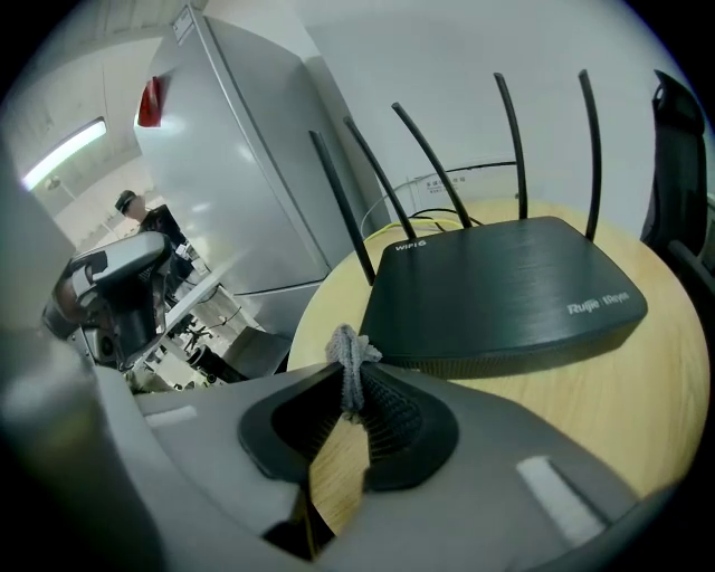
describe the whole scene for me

A black Ruijie Reyee router with five raised antennas sits on a round light-wood table, with a bunched grey fuzzy piece at the gripper's fingertips in front of it. A tall silver-grey cabinet or fridge stands to the left, and a black chair is at the right edge. Further back on the left there's a robot arm-like device and a person in dark clothes and a cap.

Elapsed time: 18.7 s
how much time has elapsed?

18.7 s

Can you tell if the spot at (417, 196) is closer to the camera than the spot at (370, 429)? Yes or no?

no

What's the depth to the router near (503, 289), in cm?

10.2 cm

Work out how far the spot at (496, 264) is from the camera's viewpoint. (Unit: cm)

12.2 cm

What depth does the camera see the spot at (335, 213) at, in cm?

49.5 cm

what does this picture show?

A wrist or gripper camera view of a black Wi-Fi router on a round wooden table in an indoor workspace.

